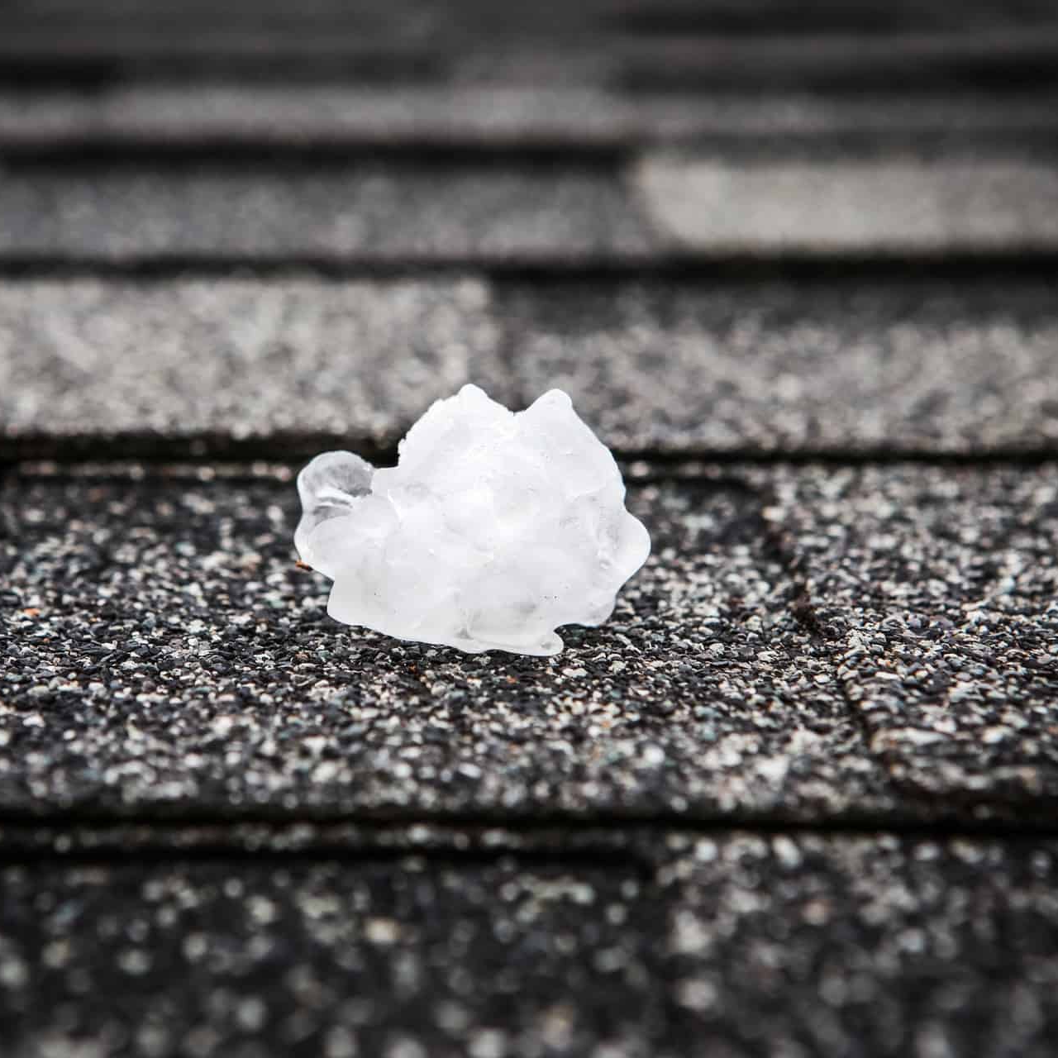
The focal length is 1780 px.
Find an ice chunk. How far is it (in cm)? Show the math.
Pixel: (474, 529)
Edge pixels: (296, 538), (636, 519)
Size in the image = √((636 - 296)² + (538 - 519)²) = 341 px
Actual size ≈ 5.6 cm
Depth = focal length × actual size / size in the image = 1780 × 5.6 / 341 = 29.2 cm
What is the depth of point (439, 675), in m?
0.288
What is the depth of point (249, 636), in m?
0.299
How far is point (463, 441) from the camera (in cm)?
29.7
